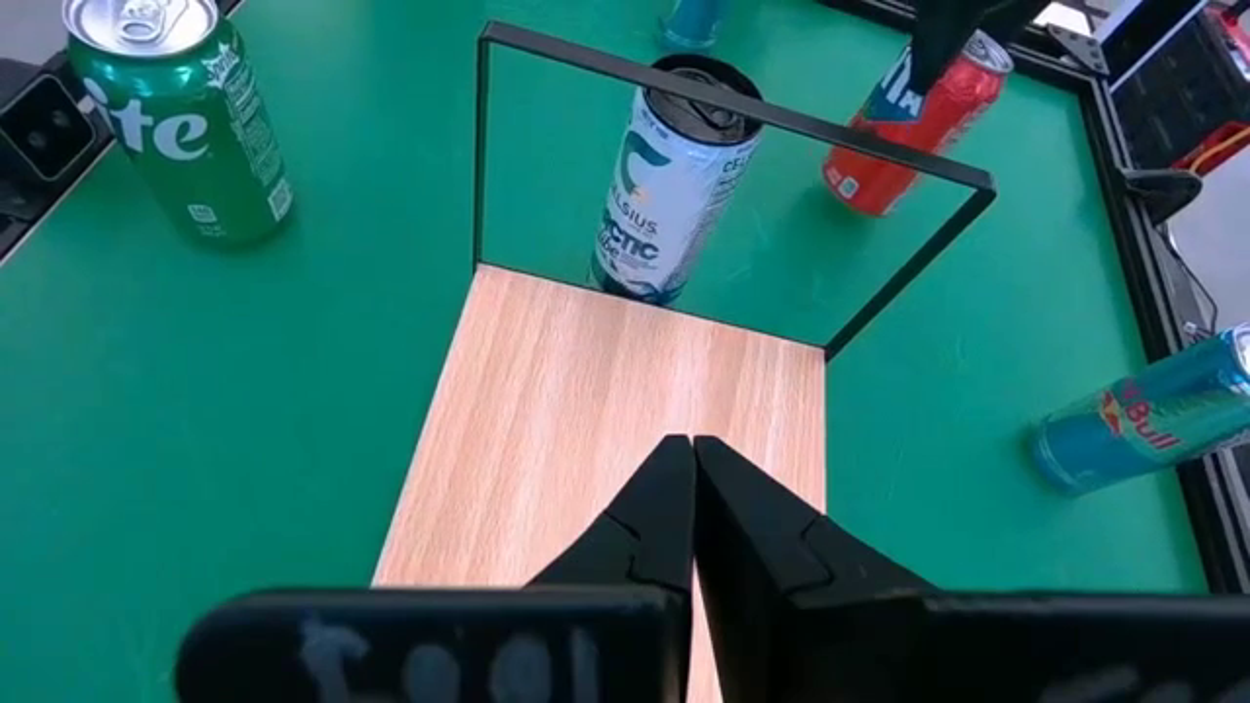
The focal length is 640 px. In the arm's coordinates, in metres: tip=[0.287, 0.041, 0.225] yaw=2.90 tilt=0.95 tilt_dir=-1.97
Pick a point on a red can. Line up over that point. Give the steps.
Red can: at (901, 122)
Spot straight below the gripper: (554, 648)
Offset right in the picture ≈ 0.200 m
Offset up in the picture ≈ 0.317 m
Picture right, in the arm's axes = (cos(yaw), sin(yaw)) = (cos(2.90), sin(2.90)) = (-0.971, 0.239)
Picture up, in the arm's axes = (-sin(yaw), cos(yaw)) = (-0.239, -0.971)
Move = offset right · picture right + offset up · picture up = 0.200 · (-0.971, 0.239) + 0.317 · (-0.239, -0.971) = (-0.270, -0.260) m
New position = tip + move = (0.287, 0.041) + (-0.270, -0.260) = (0.017, -0.219) m
Distance to move = √((-0.270)² + (-0.260)²) = 0.375 m
Already lined up (within 0.02 m)? 0.375 ≥ 0.02, so no
